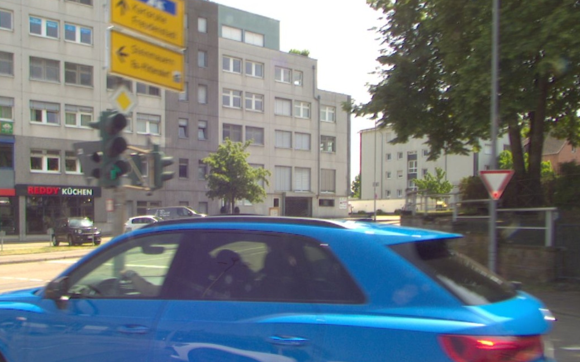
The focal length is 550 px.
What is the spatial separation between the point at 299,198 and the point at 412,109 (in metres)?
35.6

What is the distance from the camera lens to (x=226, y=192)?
41.8 metres

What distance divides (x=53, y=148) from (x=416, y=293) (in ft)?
134

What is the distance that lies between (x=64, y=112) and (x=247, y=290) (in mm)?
40393

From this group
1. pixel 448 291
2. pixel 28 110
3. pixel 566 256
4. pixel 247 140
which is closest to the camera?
pixel 448 291

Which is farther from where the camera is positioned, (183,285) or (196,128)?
(196,128)

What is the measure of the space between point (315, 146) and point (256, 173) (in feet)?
53.2

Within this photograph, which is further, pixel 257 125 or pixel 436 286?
pixel 257 125

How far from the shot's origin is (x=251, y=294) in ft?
11.2

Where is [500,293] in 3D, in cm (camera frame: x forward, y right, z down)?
(258, 93, 49)

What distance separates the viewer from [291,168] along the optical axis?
55.5m

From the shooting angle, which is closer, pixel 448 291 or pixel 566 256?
pixel 448 291

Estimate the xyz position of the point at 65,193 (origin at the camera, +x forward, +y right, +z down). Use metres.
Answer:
(39.20, -16.82, 0.80)

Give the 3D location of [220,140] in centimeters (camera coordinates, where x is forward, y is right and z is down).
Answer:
(4956, -639, -349)

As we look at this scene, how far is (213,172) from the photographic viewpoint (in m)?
44.7

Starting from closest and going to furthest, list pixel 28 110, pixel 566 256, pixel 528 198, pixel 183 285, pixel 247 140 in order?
1. pixel 183 285
2. pixel 566 256
3. pixel 528 198
4. pixel 28 110
5. pixel 247 140

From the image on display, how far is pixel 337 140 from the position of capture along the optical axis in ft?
197

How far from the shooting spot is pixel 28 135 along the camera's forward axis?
124 feet

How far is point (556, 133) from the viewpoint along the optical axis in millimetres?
29243

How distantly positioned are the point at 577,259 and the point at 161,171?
1086 cm

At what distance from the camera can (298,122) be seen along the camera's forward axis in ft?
185

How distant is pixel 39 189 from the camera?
124 ft

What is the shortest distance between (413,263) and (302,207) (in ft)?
175
